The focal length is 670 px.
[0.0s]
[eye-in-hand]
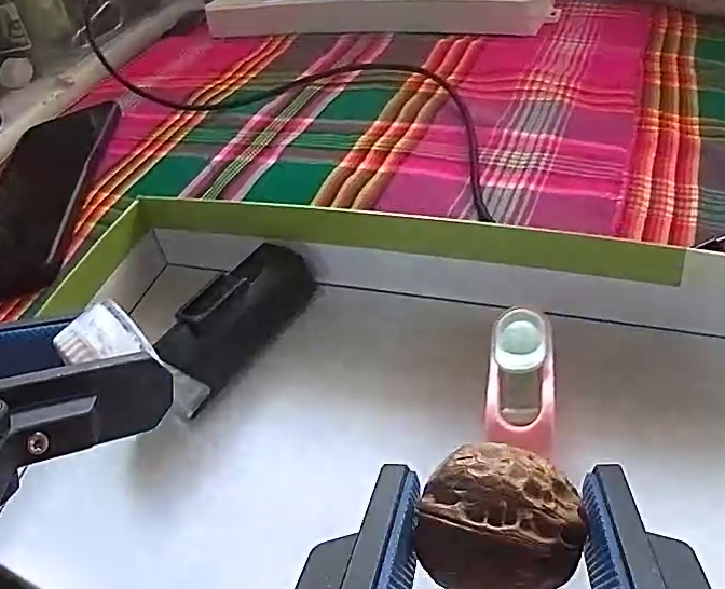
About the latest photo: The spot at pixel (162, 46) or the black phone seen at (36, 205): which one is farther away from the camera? the spot at pixel (162, 46)
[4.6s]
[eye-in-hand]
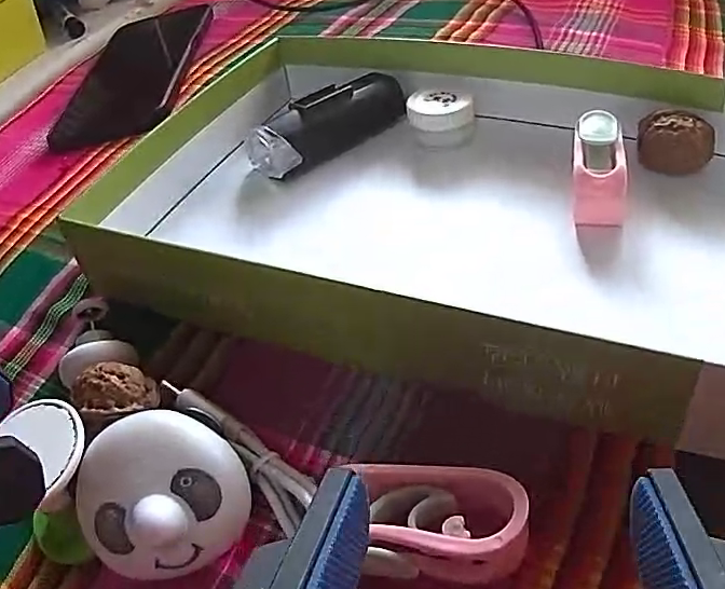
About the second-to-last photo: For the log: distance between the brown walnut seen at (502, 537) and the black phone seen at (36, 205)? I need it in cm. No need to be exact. around 31 centimetres
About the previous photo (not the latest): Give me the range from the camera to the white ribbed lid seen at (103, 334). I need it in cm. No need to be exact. around 15 centimetres
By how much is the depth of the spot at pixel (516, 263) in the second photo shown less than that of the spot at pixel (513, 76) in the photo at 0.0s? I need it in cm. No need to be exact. 14 centimetres
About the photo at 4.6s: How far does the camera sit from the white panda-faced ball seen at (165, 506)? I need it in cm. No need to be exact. around 14 centimetres
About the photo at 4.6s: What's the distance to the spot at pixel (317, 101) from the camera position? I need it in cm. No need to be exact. around 26 centimetres
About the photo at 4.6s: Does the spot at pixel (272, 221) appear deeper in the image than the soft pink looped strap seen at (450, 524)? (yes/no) yes
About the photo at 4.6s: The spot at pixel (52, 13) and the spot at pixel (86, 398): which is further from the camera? the spot at pixel (52, 13)
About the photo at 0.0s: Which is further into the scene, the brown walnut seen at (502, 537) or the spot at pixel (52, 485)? the spot at pixel (52, 485)
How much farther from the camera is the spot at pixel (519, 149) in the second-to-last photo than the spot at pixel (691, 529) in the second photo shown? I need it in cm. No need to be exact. 21 centimetres
